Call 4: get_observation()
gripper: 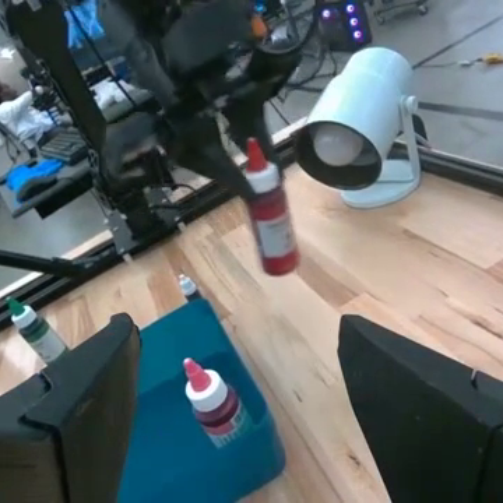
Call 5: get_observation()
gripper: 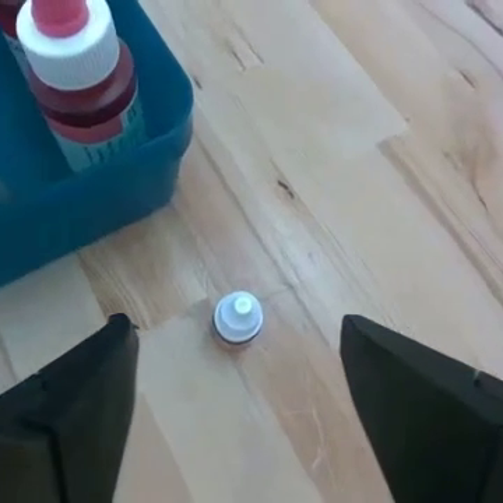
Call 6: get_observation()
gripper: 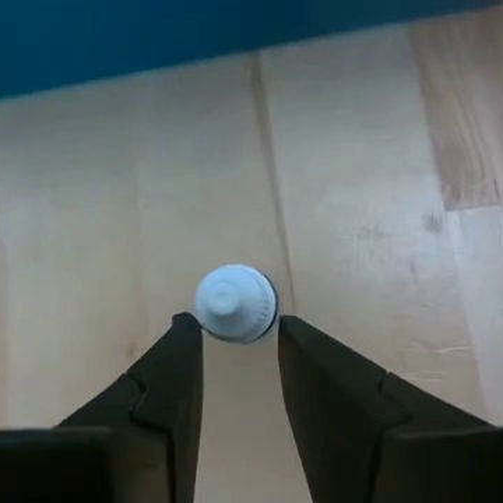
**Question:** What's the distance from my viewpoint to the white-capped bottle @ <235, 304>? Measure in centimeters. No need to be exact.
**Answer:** 11

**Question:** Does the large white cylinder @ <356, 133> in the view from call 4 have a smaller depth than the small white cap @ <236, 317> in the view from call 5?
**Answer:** No

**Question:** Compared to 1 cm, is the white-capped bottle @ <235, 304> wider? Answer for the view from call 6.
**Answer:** Yes

